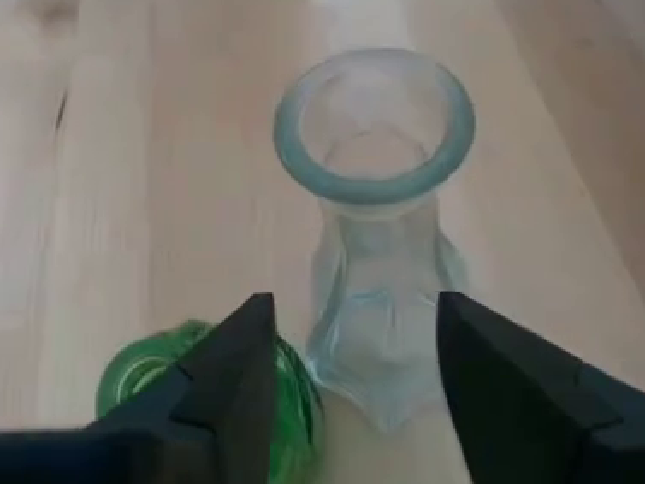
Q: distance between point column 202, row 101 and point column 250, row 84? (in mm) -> 27 mm.
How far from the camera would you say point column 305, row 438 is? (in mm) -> 169 mm.
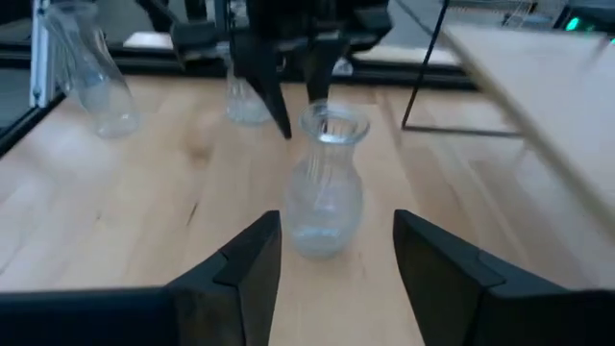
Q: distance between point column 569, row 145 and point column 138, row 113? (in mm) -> 462 mm.
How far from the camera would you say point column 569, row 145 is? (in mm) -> 191 mm.
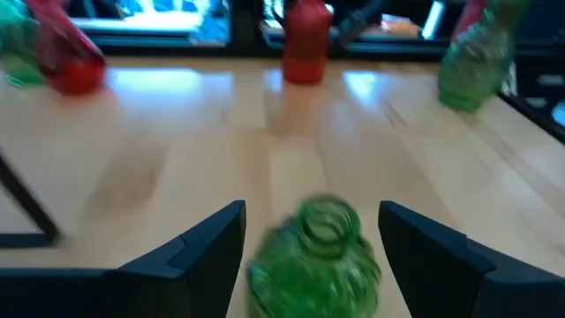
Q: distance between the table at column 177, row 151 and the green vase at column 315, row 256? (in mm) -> 191 mm.
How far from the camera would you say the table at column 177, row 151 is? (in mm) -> 264 mm.
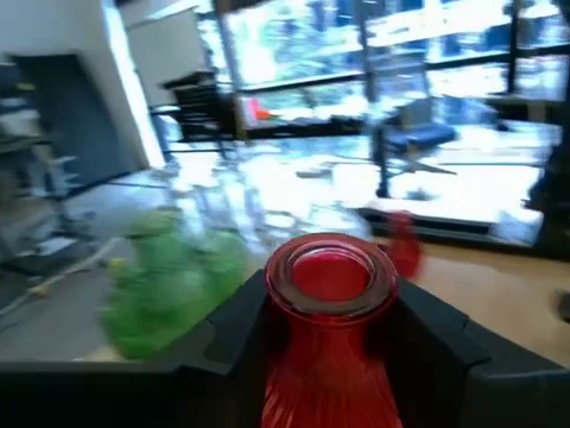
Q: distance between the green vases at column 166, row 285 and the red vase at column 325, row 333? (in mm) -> 227 mm.
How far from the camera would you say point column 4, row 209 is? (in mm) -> 3401 mm.
